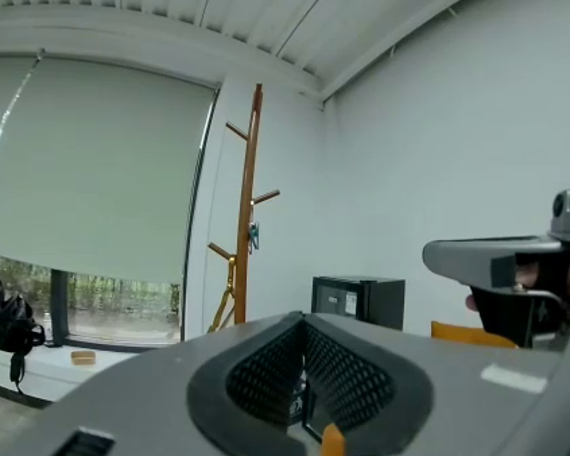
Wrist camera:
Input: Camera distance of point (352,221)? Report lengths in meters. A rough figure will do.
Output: 1.5
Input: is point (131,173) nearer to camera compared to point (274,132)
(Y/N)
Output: Y
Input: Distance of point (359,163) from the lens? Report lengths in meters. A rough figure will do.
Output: 1.5
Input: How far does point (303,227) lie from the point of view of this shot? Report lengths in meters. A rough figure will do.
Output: 1.6
